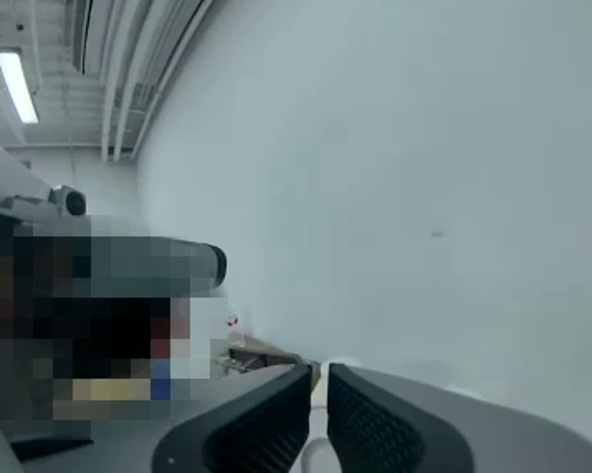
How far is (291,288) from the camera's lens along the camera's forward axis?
32.55 inches

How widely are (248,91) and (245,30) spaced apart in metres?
0.346

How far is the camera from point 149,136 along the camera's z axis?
2.516 m

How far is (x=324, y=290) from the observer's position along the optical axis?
0.712m

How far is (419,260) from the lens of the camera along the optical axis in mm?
491

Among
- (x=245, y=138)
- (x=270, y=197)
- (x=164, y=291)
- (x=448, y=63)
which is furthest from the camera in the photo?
(x=245, y=138)

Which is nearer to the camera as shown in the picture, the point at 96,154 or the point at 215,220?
the point at 215,220

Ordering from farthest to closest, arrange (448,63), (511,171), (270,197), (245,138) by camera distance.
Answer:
(245,138), (270,197), (448,63), (511,171)

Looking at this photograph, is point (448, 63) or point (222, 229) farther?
point (222, 229)

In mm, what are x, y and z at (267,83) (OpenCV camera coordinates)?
(-115, -566, 852)

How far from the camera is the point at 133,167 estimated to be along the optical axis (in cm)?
340.4

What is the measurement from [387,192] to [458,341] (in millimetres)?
359

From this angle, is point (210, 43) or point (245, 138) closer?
point (245, 138)

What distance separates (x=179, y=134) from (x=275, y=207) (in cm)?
127.4

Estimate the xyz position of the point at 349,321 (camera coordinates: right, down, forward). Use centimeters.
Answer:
(14.4, 23.3, 64.8)

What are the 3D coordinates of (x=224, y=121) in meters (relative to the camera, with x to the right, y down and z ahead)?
(-0.347, -0.545, 1.126)

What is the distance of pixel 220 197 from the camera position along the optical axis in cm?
118.8

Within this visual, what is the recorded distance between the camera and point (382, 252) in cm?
55.8

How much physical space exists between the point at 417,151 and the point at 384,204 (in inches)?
5.44

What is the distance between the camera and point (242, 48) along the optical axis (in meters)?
0.983

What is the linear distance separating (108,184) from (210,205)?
3.042 metres

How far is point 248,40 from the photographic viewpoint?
0.937 meters

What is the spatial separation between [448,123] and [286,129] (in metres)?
0.507
